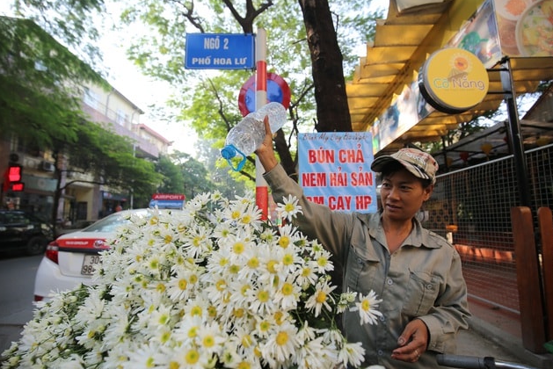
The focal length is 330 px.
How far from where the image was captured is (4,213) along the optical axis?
1017 cm

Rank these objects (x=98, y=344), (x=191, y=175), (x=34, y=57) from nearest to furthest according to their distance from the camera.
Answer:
(x=98, y=344), (x=34, y=57), (x=191, y=175)

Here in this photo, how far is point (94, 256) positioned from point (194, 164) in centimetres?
3753

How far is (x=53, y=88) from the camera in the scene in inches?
387

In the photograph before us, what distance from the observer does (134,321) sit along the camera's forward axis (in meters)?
0.95

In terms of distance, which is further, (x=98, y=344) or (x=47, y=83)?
(x=47, y=83)

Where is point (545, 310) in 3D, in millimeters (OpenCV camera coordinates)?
(2641, 1238, 3206)

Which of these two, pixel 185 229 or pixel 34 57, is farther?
pixel 34 57

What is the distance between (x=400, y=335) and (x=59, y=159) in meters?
21.7

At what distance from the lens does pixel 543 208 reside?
3.14m

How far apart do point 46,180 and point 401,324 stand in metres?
26.0

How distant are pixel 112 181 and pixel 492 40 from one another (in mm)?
22038

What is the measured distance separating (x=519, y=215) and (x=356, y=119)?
674 centimetres

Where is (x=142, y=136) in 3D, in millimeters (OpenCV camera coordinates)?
(-16828, -6034, 41276)

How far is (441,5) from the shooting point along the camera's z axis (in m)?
5.36

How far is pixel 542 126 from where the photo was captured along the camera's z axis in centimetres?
372

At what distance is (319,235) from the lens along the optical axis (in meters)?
1.41

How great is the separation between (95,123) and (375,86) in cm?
1759

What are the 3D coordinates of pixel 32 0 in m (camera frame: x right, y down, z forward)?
(-5.71, -4.32, 7.69)

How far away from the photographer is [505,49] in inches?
153

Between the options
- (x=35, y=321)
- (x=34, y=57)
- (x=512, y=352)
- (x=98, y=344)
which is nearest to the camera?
(x=98, y=344)

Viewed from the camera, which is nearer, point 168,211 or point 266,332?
point 266,332

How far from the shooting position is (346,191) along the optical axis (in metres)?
3.16
